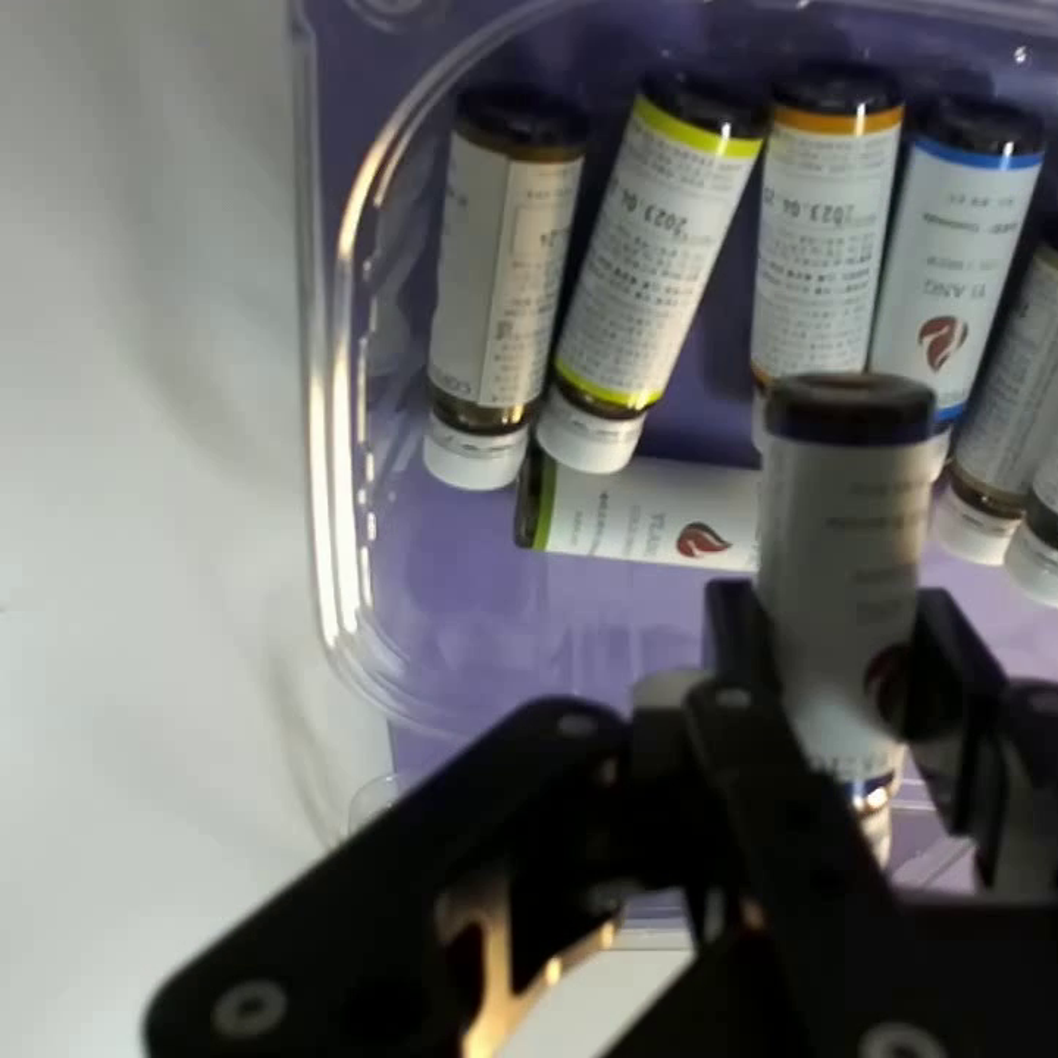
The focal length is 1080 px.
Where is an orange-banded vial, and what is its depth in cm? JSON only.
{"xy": [829, 237], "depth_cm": 20.1}
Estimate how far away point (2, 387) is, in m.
0.231
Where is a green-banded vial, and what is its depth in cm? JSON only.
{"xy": [650, 513], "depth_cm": 24.4}
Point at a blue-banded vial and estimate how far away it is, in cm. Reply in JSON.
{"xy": [957, 257], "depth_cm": 20.4}
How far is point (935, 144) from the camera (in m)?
0.196
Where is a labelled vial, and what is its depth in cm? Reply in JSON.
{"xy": [847, 560], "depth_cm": 14.9}
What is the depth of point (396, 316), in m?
0.226
